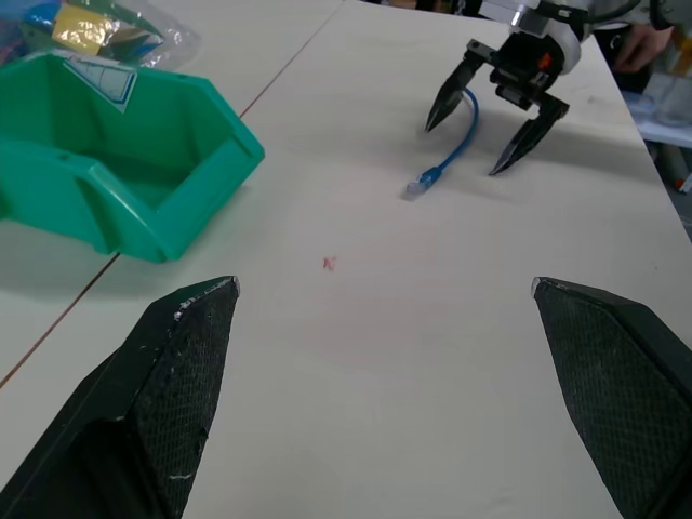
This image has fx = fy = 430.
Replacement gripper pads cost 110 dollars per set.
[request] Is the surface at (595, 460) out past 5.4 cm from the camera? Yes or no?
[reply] yes
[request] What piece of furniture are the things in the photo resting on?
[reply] Table
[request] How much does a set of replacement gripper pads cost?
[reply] 110 dollars
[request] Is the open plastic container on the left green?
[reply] Yes, it is green.
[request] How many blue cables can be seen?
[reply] One blue cable
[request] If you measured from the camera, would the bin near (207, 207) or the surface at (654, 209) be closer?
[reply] the bin near (207, 207)
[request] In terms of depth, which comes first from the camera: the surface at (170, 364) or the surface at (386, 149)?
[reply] the surface at (170, 364)
